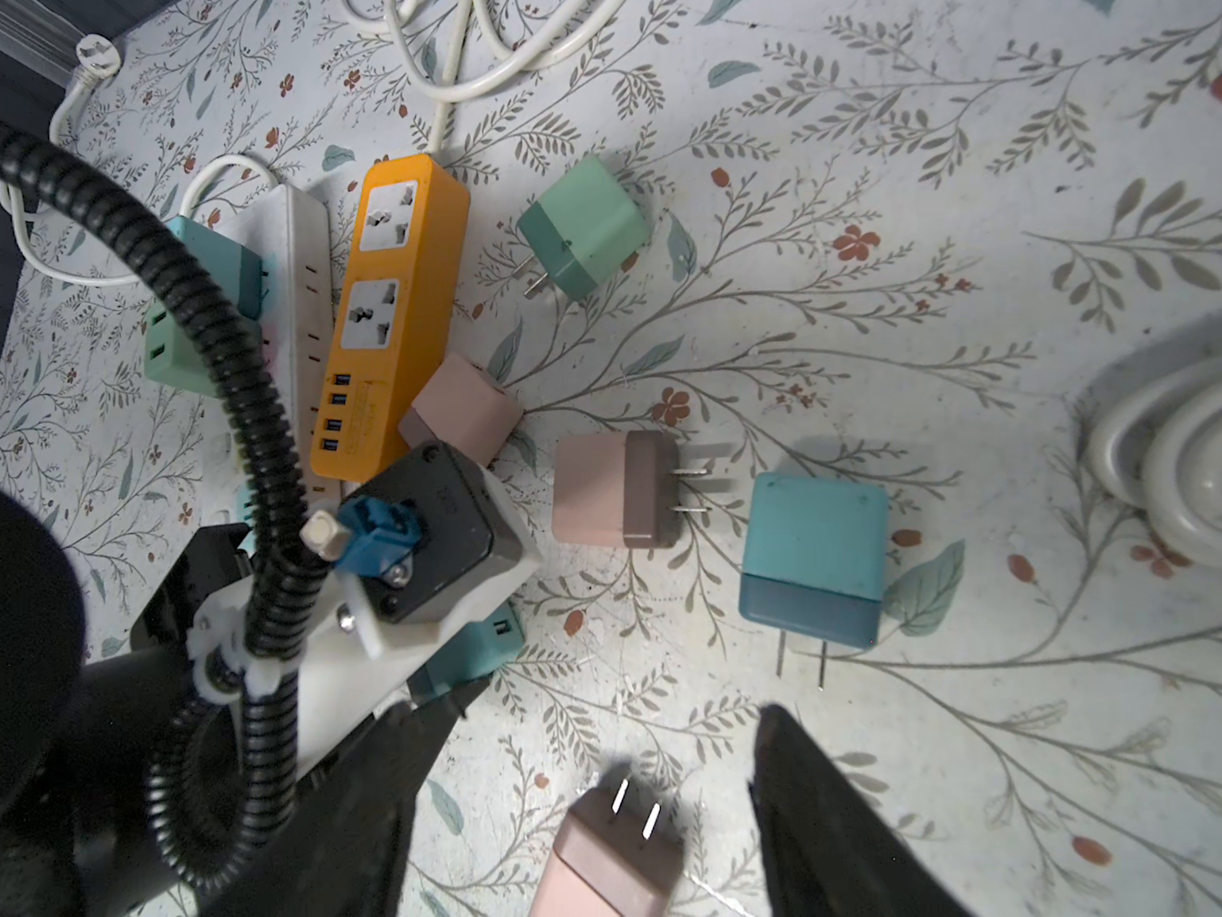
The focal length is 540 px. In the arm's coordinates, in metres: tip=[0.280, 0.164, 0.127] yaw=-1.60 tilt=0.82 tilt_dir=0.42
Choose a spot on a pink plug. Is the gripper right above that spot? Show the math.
Pink plug: pixel (614, 860)
Where the gripper would land: (727, 657)
Error right in the picture: about -0.035 m
Error up in the picture: about -0.058 m
Picture right, in the arm's axes = (cos(yaw), sin(yaw)) = (cos(-1.60), sin(-1.60)) = (-0.029, -1.000)
Picture up, in the arm's axes = (-sin(yaw), cos(yaw)) = (1.000, -0.029)
Move = error right * picture right + error up * picture up = -0.035 * (-0.029, -1.000) + (-0.058) * (1.000, -0.029) = (-0.057, 0.037) m
New position = tip + move = (0.280, 0.164) + (-0.057, 0.037) = (0.223, 0.201) m
Length of the move = sqrt((-0.057)^2 + 0.037^2) = 0.068 m
Lined up (within 0.02 m)? 0.068 >= 0.02, so no
